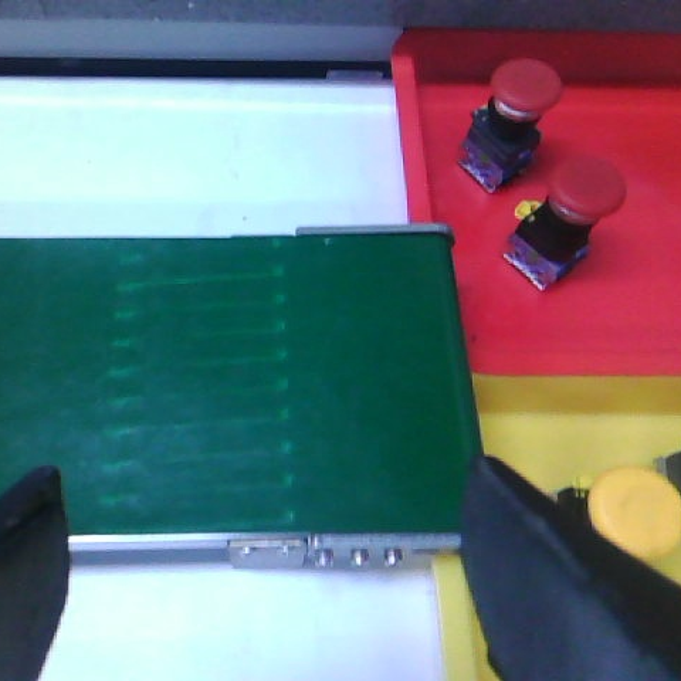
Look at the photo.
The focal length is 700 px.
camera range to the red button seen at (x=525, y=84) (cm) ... 39.0
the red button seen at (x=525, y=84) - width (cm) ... 3.8
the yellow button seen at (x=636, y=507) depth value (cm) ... 28.4
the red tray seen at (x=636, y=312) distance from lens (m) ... 0.407
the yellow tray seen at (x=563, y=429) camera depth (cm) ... 37.5
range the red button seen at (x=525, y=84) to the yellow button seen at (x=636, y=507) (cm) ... 23.2
